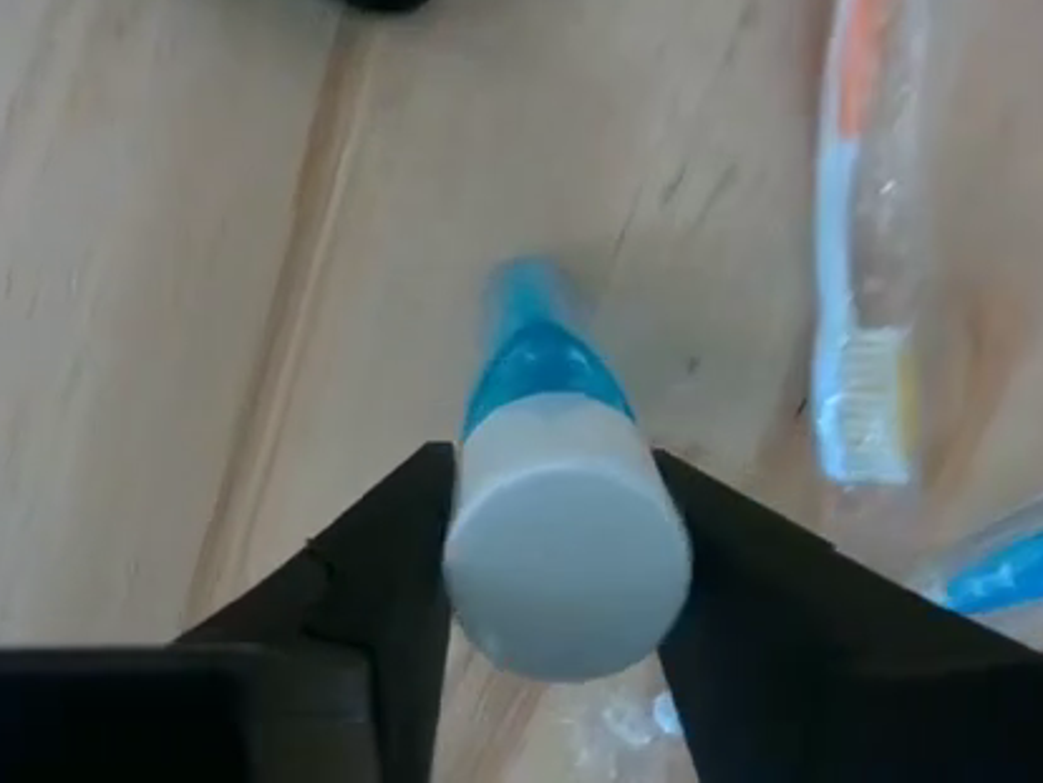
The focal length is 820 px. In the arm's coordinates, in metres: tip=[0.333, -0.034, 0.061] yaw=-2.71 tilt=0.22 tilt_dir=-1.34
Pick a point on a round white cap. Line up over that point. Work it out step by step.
Round white cap: pixel (565, 555)
Spot straight below the gripper: (546, 481)
Offset right in the picture: about -0.003 m
Offset up in the picture: about 0.006 m (measured in the arm's xy plane; from this camera angle, the point appears below the landing spot)
Picture right, in the arm's axes = (cos(yaw), sin(yaw)) = (cos(-2.71), sin(-2.71)) = (-0.908, -0.418)
Picture up, in the arm's axes = (-sin(yaw), cos(yaw)) = (0.418, -0.908)
Move = offset right * picture right + offset up * picture up = -0.003 * (-0.908, -0.418) + 0.006 * (0.418, -0.908) = (0.005, -0.004) m
Target = tip + move = (0.333, -0.034) + (0.005, -0.004) = (0.338, -0.038) m
Length of the move = sqrt(0.005^2 + (-0.004)^2) = 0.006 m
Lined up before the move (within 0.02 m)? 0.006 < 0.02, so yes
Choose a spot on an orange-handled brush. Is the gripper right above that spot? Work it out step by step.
Orange-handled brush: pixel (837, 210)
Spot straight below the gripper: (546, 481)
Offset right in the picture: about 0.059 m
Offset up in the picture: about 0.037 m
Picture right, in the arm's axes = (cos(yaw), sin(yaw)) = (cos(-2.71), sin(-2.71)) = (-0.908, -0.418)
Picture up, in the arm's axes = (-sin(yaw), cos(yaw)) = (0.418, -0.908)
Move = offset right * picture right + offset up * picture up = 0.059 * (-0.908, -0.418) + 0.037 * (0.418, -0.908) = (-0.038, -0.058) m
Target = tip + move = (0.333, -0.034) + (-0.038, -0.058) = (0.295, -0.092) m
Length of the move = sqrt((-0.038)^2 + (-0.058)^2) = 0.069 m
Lined up (within 0.02 m)? 0.069 >= 0.02, so no
